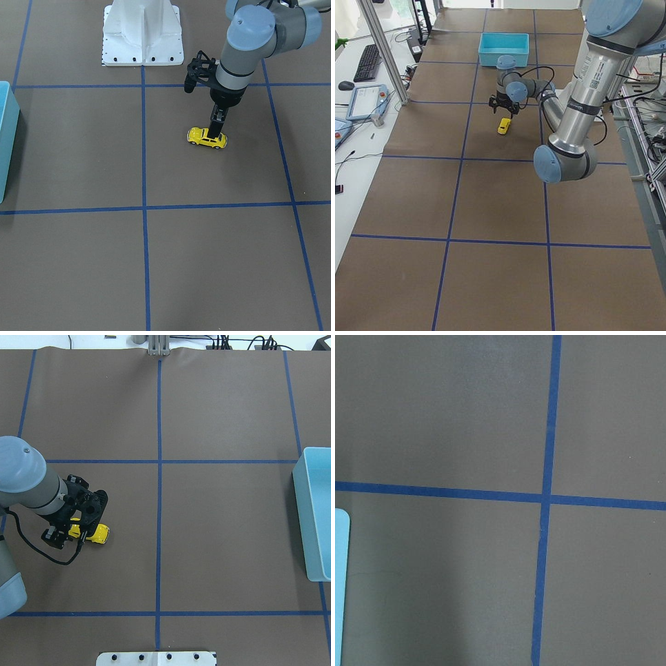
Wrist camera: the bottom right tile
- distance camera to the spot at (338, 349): 14.1 in
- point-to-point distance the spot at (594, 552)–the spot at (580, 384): 7.7 in
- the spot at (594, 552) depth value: 14.6 in
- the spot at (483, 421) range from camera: 14.3 in
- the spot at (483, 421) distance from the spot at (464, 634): 9.6 in
